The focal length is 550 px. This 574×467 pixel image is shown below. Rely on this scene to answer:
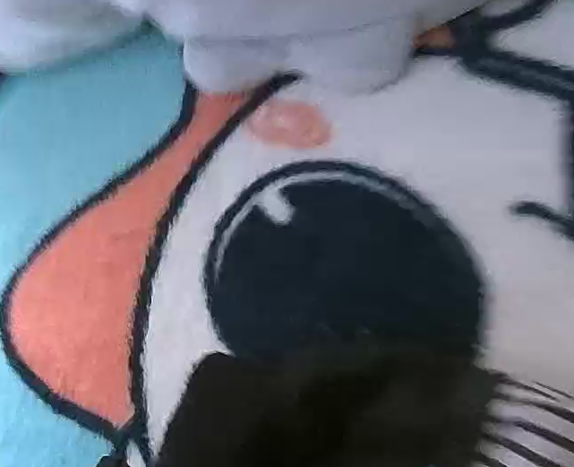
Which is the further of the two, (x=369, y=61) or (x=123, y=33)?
(x=123, y=33)

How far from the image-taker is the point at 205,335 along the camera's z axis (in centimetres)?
18.1

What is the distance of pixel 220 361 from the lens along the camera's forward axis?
0.171 meters

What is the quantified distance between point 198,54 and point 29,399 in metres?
0.156

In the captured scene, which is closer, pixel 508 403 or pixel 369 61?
pixel 508 403

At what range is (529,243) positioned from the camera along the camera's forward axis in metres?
0.154

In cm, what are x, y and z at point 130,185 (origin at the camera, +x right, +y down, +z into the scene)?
(-6.4, -2.1, 22.2)

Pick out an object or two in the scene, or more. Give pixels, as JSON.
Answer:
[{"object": "black-and-white striped band", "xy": [543, 448]}]

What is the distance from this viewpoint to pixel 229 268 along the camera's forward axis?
188 mm

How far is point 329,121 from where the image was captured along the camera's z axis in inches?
7.79

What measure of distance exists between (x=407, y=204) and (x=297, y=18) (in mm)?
78

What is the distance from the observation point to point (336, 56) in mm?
198

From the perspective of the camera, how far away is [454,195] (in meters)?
0.170

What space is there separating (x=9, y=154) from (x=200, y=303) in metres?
0.158

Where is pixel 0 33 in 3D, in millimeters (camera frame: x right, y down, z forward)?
(-139, -103, 234)

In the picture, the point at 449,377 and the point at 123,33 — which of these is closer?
the point at 449,377

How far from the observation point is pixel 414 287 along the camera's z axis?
0.163 m

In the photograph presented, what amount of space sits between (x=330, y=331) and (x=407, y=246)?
0.117 ft
